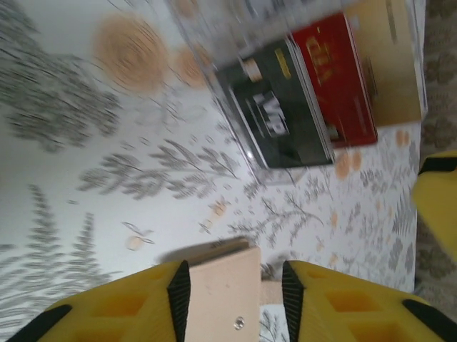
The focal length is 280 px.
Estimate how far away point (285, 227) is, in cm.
25.5
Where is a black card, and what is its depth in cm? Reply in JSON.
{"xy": [278, 117], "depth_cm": 18.7}
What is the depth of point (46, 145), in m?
0.13
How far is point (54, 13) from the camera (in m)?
0.13
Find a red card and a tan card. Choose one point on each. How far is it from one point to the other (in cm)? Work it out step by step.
Red card: at (335, 71), depth ≈ 17.7 cm
Tan card: at (389, 64), depth ≈ 17.8 cm
Difference across the image ≈ 3.6 cm
Depth difference = 17.8 − 17.7 = 0.1 cm
Distance = √(difference across the image² + depth difference²) = √(3.6² + 0.1²) = 3.6 cm
